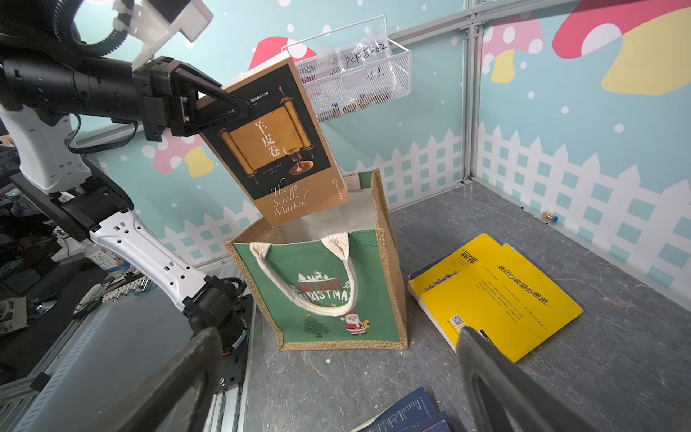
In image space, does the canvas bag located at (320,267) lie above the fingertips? Yes.
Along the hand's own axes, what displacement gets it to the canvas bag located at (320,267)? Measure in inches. Measured from the fingertips in the gripper frame, the canvas bag located at (320,267) lies 1.2 in to the left, 5.5 in down and 8.6 in forward.
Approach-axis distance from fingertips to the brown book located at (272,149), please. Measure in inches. 10.6 in along the approach axis.
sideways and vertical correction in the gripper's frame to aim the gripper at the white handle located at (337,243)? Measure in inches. Go 0.2 in to the left and 3.6 in down.
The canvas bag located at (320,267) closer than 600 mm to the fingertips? Yes
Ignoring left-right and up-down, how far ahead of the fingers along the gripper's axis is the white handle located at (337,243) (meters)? Something like 0.203 m.
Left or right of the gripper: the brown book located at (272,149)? Left, judging by the image.
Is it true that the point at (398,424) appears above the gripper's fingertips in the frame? No.
